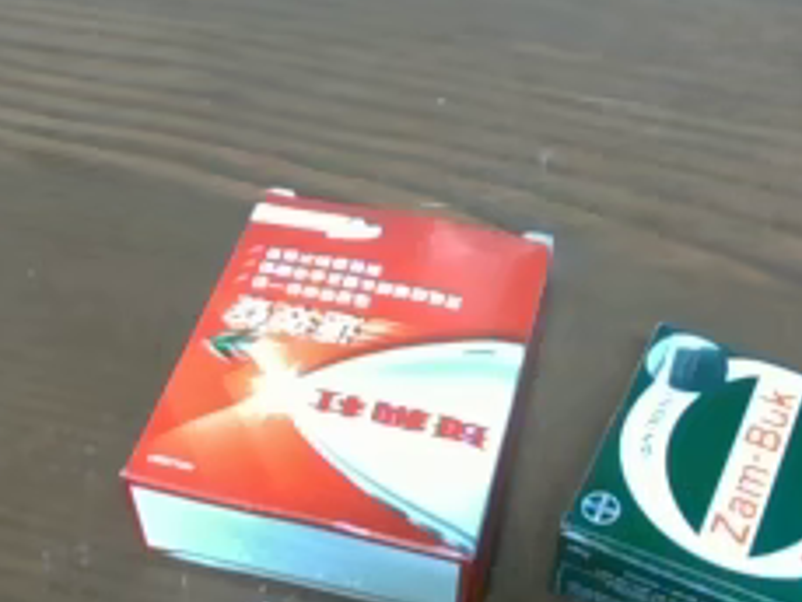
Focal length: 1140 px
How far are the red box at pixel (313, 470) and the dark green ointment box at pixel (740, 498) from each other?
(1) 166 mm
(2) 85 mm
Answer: 2
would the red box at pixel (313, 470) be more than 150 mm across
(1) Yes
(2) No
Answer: 2
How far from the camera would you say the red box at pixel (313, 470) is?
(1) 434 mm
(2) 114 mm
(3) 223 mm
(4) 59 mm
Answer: 3
